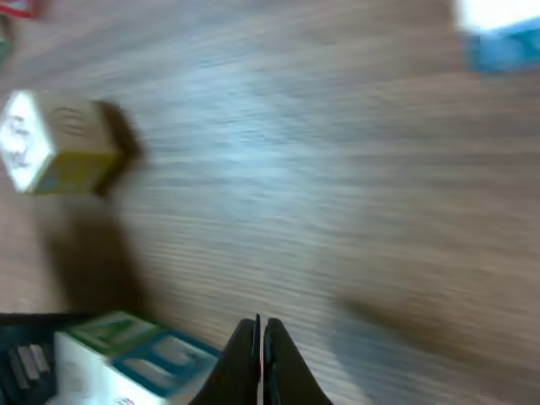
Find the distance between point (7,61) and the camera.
19.7 cm
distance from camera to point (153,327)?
14.4 cm
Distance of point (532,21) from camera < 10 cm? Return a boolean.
true
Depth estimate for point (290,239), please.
11.3 cm
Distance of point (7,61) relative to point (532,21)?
23.9 cm
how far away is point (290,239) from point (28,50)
17.5 cm
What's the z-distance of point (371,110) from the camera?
9.6 cm
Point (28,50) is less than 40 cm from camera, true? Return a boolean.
true
